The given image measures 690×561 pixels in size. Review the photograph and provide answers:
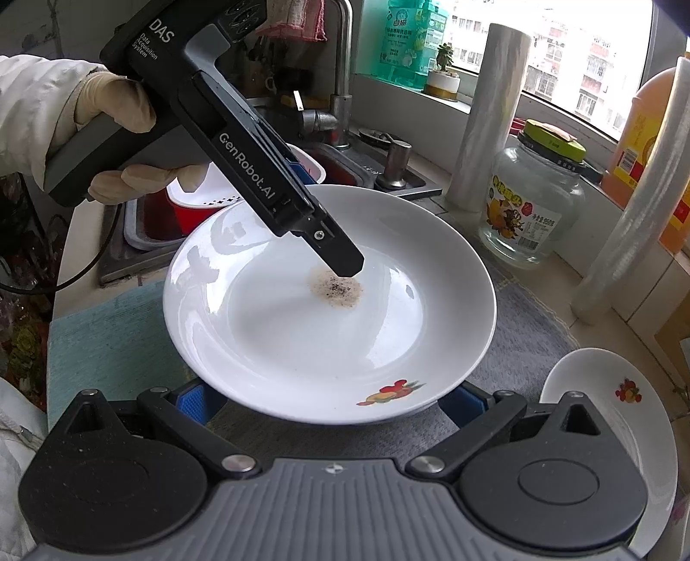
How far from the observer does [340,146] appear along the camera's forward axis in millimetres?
512

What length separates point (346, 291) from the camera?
0.180 m

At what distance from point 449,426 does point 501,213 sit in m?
0.231

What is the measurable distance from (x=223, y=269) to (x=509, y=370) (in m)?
0.212

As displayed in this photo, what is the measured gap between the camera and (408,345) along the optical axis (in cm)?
15.8

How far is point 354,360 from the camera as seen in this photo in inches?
5.97

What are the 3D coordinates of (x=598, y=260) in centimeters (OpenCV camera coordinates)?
(27.5, -3.6, 25.0)

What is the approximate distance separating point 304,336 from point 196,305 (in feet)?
0.180

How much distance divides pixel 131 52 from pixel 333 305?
0.172m

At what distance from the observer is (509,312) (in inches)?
10.39

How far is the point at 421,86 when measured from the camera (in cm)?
50.7

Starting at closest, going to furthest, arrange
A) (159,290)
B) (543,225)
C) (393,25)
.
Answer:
(159,290) → (543,225) → (393,25)

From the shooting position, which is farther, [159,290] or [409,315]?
[159,290]

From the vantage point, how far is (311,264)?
0.622 ft

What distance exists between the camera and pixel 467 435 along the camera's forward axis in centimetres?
6.7

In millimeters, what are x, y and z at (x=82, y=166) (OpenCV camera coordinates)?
(-151, -78, 140)

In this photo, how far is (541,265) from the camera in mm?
329

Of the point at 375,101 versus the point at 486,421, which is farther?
the point at 375,101

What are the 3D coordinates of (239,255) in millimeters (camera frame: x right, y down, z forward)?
(-54, -23, 179)

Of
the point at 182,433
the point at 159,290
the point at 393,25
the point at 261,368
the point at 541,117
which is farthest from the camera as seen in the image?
the point at 393,25

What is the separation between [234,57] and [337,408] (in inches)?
47.25

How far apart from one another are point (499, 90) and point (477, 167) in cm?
10.7
